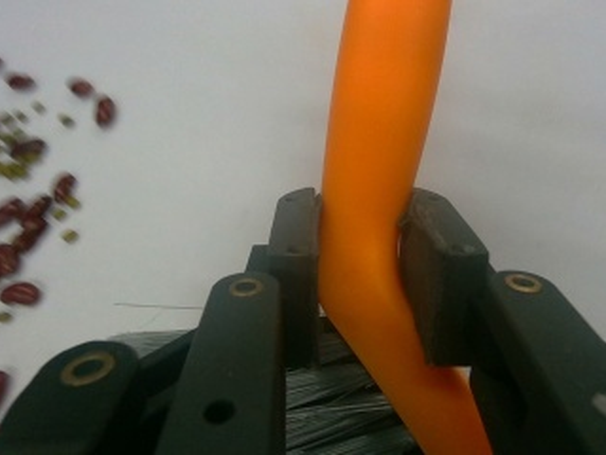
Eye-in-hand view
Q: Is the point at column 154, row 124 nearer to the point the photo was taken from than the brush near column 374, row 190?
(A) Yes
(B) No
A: B
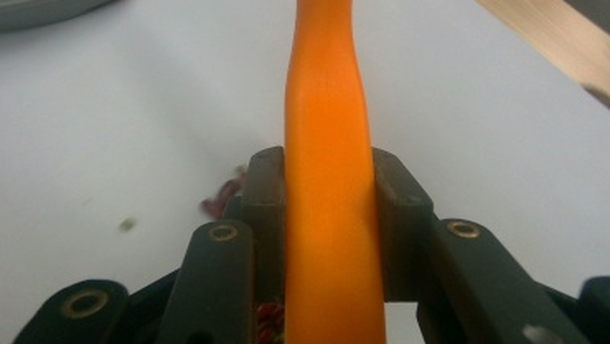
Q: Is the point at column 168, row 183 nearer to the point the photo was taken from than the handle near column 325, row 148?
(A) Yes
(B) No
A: B
